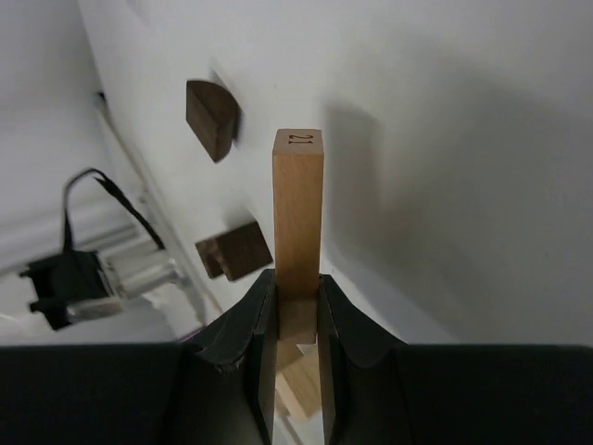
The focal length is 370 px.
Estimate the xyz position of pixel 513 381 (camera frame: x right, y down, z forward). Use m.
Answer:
(0.019, 0.014, 0.032)

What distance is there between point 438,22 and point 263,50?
85 mm

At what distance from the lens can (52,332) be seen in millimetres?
423

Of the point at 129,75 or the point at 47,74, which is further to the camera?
the point at 47,74

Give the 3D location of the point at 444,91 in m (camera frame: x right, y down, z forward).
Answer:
(0.035, -0.034, 0.091)

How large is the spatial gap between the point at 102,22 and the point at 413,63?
41.0 centimetres

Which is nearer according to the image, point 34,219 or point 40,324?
point 40,324

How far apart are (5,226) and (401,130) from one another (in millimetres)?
883

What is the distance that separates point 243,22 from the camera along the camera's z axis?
0.509 feet

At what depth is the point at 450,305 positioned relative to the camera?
117mm

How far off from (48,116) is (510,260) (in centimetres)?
75.0

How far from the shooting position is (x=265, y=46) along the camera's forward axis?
0.148m

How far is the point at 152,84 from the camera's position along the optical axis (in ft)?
1.010

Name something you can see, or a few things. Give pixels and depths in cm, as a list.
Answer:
- long tan bar [298, 204]: 10.6 cm

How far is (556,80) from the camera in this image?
0.070 meters

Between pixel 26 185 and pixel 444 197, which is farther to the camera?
pixel 26 185

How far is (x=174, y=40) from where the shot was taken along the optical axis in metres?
0.227

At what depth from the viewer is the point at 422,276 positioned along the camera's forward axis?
0.123 m
